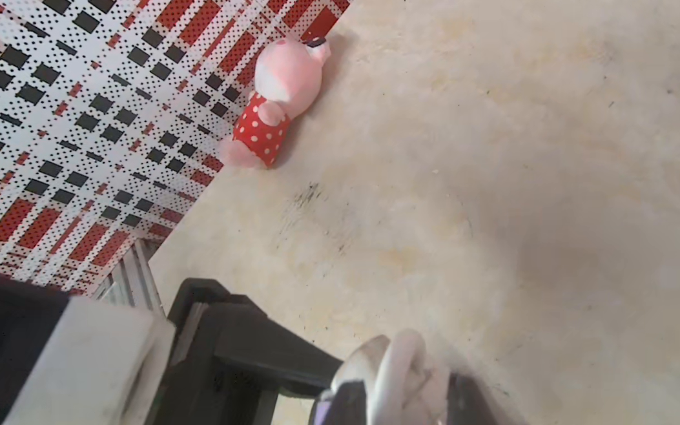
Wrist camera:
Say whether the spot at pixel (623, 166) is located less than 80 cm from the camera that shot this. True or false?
true

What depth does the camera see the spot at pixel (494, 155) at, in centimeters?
approximately 43.2 cm

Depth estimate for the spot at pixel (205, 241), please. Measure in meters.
approximately 0.679 m

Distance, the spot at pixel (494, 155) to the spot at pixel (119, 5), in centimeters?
approximately 50.8 cm

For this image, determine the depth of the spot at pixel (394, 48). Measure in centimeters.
approximately 57.4 cm

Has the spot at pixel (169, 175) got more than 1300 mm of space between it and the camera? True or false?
false

